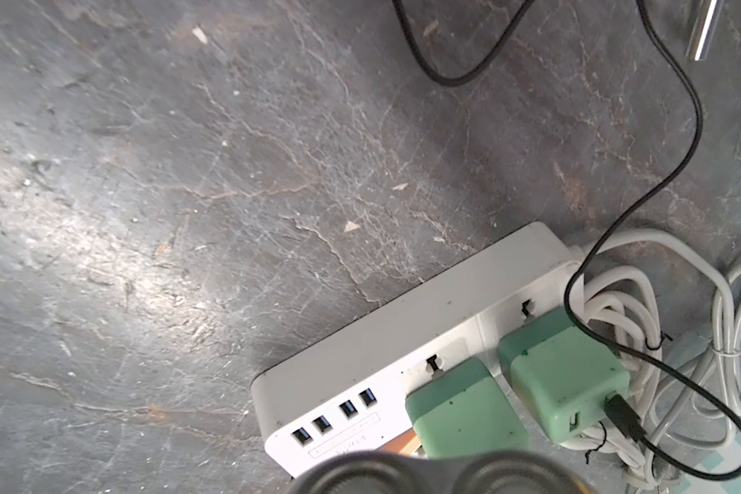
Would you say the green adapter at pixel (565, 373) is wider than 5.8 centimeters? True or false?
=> False.
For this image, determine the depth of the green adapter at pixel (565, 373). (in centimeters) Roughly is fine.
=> 20 centimeters.
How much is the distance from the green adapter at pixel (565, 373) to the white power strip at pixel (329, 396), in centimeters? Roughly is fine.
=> 10 centimeters.
